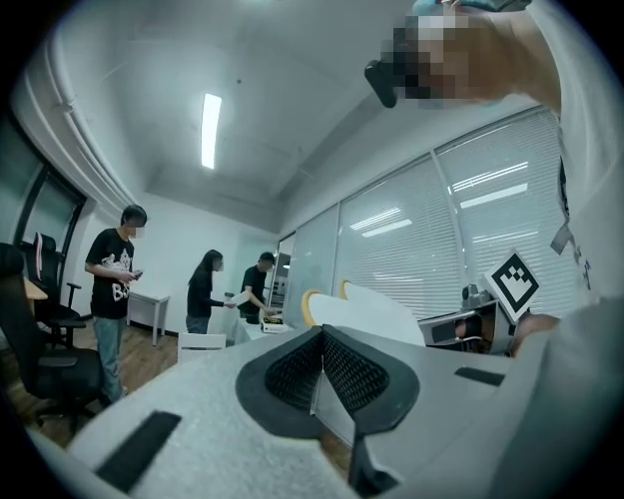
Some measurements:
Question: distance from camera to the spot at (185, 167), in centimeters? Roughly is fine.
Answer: 256cm.

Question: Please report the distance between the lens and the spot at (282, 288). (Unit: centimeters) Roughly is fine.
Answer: 306cm.

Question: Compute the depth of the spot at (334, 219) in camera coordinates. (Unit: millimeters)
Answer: 1732mm.

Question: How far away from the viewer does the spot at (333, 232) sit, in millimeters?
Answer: 1680mm.

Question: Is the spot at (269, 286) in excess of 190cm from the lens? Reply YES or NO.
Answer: YES.

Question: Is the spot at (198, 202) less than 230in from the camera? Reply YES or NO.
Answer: YES.

